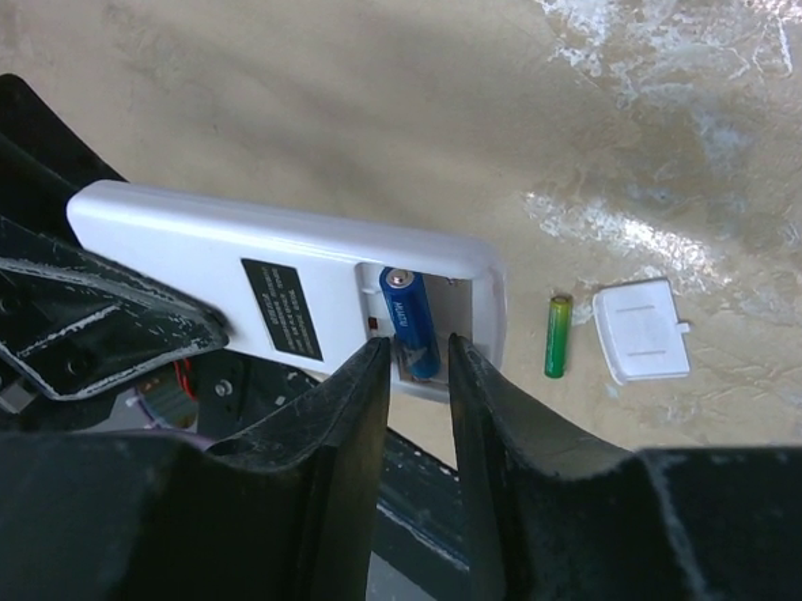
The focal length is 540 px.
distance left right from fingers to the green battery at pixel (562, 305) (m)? Probably 0.07 m right.
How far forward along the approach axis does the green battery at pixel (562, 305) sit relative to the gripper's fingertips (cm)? About 8 cm.
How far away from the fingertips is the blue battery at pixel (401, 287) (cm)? Estimated at 3 cm.
